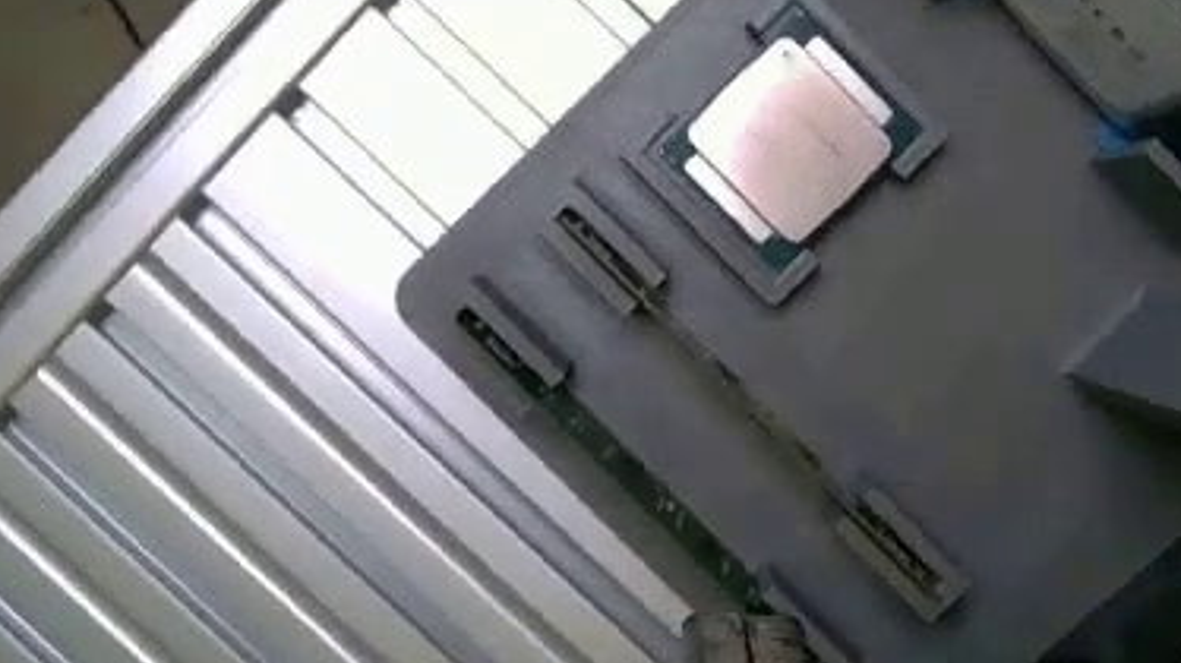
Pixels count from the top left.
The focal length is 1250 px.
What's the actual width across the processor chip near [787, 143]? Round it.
5 cm
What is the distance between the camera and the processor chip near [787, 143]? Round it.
It's roughly 32 cm from the lens.
